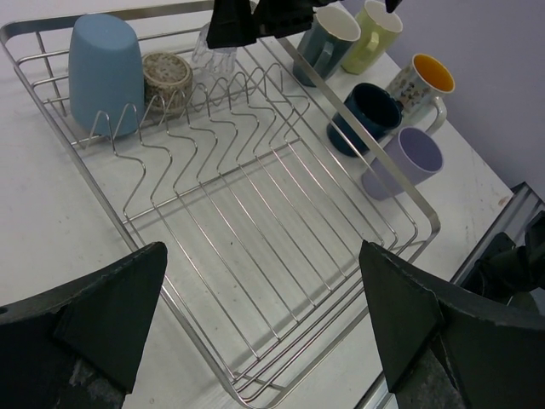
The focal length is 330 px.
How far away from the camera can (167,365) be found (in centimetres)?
32.4

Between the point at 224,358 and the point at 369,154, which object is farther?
the point at 369,154

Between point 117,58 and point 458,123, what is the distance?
0.730m

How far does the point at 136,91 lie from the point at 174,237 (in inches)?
6.47

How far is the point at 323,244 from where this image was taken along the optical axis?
17.96 inches

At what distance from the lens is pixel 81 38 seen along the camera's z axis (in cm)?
29.6

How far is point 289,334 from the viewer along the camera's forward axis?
383mm

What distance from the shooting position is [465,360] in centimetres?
7.2

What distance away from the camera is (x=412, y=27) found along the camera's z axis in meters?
0.745

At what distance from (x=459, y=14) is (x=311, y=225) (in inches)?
22.48

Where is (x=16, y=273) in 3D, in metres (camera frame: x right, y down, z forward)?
(-0.247, 0.063, 0.310)

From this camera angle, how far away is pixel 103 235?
1.164 feet

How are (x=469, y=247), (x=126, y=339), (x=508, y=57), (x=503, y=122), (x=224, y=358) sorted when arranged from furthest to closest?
(x=503, y=122) → (x=508, y=57) → (x=469, y=247) → (x=224, y=358) → (x=126, y=339)

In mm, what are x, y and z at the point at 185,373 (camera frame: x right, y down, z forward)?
(-92, 165, 327)

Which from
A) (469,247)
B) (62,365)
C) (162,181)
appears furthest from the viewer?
(469,247)

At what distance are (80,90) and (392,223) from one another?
17.69 inches

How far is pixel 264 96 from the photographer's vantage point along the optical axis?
54.0cm

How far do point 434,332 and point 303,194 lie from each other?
0.401m

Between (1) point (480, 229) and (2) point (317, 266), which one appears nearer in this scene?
(2) point (317, 266)

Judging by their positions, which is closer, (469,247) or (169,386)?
(169,386)

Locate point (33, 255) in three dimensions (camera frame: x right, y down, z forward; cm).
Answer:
(-24.0, 4.7, 32.2)

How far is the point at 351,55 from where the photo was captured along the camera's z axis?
24.59 inches

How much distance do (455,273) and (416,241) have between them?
0.081 meters
